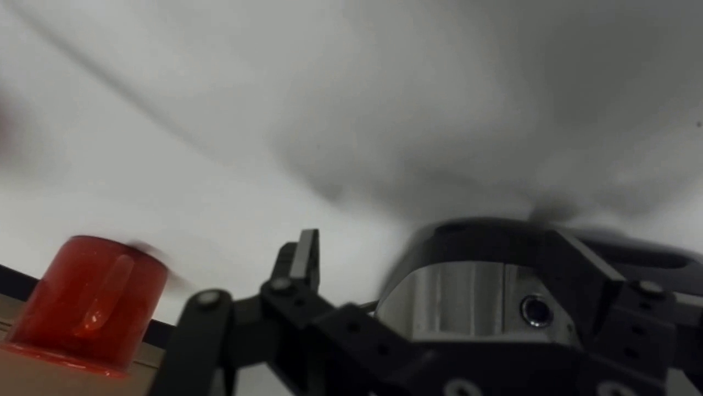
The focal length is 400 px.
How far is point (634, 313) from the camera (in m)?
0.097
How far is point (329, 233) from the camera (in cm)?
21.7
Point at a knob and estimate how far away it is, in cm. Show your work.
Position in the image: (535, 311)
Edges: (525, 322), (545, 302)
Apparent span = √((545 − 525)² + (322 − 302)²) = 28 px
Actual span ≈ 1.1 cm
Depth = focal length × actual span ÷ apparent span = 400 × 1.1 ÷ 28 = 15.7 cm
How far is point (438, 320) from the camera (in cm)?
15.7
